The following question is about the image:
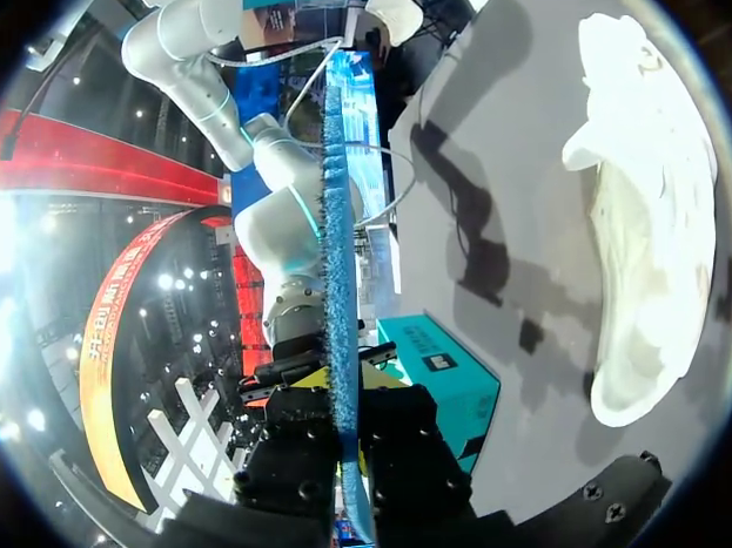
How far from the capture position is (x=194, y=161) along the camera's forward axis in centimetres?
459.0

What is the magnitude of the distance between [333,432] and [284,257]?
0.836ft

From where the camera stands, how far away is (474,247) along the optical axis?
1.340 ft

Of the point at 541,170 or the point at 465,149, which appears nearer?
the point at 541,170

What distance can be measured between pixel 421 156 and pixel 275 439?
650 mm

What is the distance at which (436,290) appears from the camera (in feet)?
1.94

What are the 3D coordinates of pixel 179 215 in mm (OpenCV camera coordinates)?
(-4141, -1303, 4268)

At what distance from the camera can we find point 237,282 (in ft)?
19.59

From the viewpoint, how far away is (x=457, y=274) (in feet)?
1.57

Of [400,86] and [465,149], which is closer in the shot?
[465,149]

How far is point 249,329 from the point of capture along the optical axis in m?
6.07

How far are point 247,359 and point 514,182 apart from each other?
7300mm

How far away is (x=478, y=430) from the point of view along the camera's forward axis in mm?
347

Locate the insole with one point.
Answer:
(341, 285)

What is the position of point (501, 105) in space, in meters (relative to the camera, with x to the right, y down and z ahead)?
(0.193, -0.240, 0.253)

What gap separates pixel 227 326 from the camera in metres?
5.85

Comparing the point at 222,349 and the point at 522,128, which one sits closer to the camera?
the point at 522,128

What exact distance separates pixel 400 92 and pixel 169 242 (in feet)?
16.67
